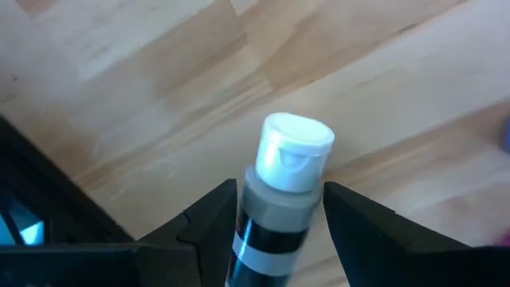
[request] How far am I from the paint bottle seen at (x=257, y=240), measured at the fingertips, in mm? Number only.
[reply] 23
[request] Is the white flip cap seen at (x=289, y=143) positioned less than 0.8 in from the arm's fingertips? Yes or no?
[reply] no
